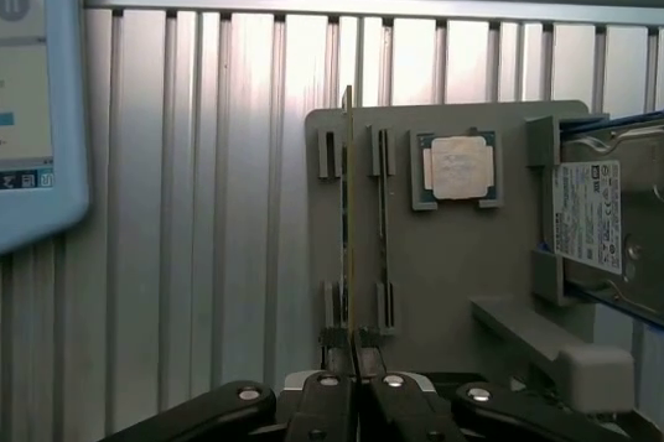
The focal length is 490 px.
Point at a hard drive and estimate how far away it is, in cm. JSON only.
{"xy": [632, 178], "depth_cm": 24.8}
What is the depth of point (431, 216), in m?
0.354
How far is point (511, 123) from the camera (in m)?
0.354
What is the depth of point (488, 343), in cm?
35.7
